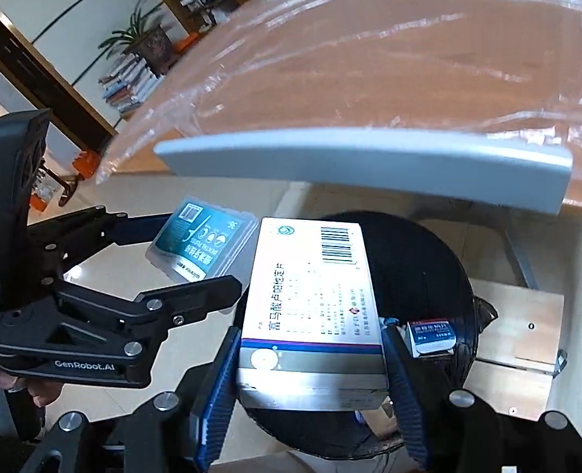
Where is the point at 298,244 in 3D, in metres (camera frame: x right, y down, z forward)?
(0.003, 0.004, 0.146)

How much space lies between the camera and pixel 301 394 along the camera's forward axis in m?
0.10

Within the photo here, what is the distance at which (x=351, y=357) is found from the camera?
0.347 ft

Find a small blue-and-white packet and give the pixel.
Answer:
(431,334)

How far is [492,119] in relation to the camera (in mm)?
148

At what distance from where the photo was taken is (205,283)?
15.2 cm

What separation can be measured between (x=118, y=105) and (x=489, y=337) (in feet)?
6.11

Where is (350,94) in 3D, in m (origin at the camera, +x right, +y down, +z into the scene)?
(0.039, -0.097, 0.210)

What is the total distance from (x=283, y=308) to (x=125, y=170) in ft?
0.96

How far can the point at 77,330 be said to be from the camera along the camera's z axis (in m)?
0.12

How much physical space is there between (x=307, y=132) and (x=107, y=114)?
1.82 metres

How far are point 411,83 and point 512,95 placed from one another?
0.07 m

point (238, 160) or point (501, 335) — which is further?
point (501, 335)

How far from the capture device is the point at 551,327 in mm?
360

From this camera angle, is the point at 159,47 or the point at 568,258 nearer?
the point at 568,258

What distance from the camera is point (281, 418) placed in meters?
0.29

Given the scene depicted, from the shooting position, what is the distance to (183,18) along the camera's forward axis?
1.73 m

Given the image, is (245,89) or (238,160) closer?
(238,160)
